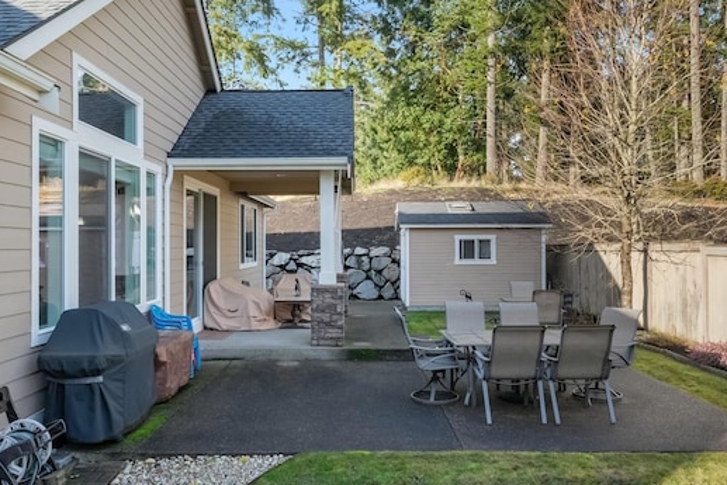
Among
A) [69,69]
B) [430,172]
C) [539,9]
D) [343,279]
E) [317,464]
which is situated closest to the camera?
[317,464]

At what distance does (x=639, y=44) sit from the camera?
977 centimetres

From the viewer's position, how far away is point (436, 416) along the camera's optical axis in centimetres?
516

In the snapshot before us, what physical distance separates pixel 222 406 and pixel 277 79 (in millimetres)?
20206

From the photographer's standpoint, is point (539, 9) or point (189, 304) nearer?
point (189, 304)

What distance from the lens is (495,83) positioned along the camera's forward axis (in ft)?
72.8

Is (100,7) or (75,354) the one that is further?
(100,7)

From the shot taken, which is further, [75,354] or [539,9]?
[539,9]

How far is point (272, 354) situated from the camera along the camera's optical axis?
7434mm

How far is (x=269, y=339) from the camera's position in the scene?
8085 millimetres

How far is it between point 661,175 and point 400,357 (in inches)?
265

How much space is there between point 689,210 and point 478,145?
959 cm

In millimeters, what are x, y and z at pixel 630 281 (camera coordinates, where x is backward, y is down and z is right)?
(-9909, 734, 4978)

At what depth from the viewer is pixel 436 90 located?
23.9 meters

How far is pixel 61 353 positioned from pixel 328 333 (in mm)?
4013

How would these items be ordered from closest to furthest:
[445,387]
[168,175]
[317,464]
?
[317,464] → [445,387] → [168,175]

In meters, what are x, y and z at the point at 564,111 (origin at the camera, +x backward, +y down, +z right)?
(-12.36, -3.04, 4.68)

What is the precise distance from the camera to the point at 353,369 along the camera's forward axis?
705 centimetres

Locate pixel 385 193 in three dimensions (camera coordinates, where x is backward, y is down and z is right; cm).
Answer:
(-2196, -205, 93)

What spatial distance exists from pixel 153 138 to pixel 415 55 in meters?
19.2

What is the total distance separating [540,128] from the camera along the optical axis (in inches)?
535

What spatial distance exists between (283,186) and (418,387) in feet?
20.1

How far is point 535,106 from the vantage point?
11.6 m
